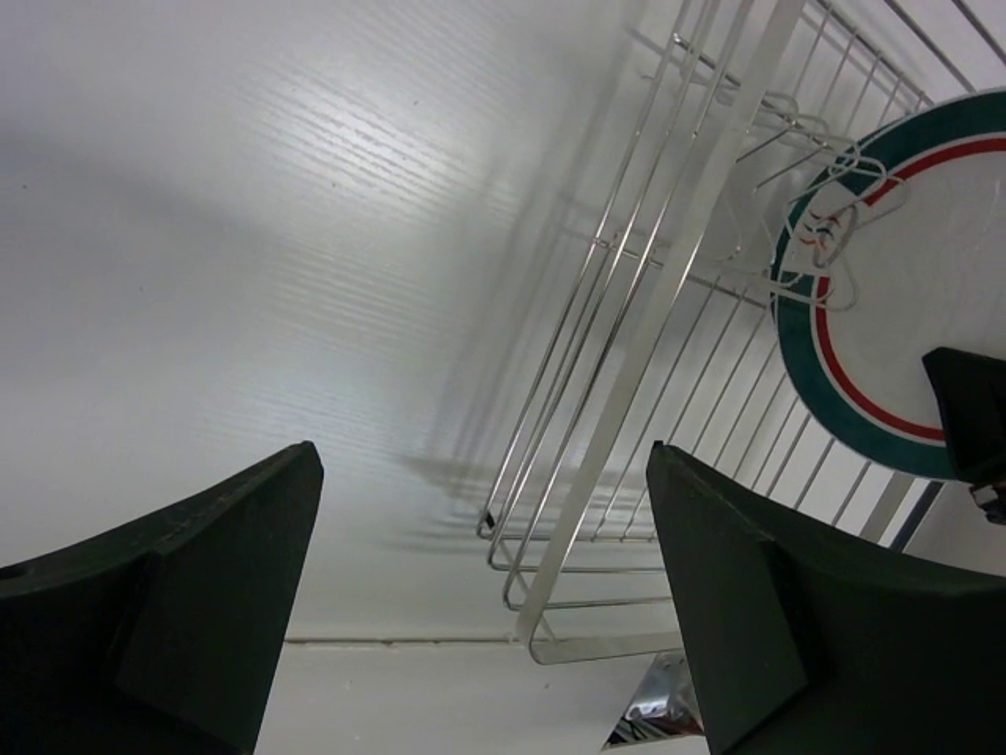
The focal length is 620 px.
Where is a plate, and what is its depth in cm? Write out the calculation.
Location: (914, 236)
Opposite edges: (888, 126), (888, 466)
Apparent size = 466 - 126 = 340 px
Actual size ≈ 20.0 cm
Depth = focal length · actual size / apparent size = 620 · 20.0 / 340 = 36.5 cm
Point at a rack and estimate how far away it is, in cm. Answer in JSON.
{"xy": [657, 318], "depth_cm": 26.8}
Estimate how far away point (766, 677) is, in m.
0.08
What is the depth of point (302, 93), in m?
0.26
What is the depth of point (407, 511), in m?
0.38
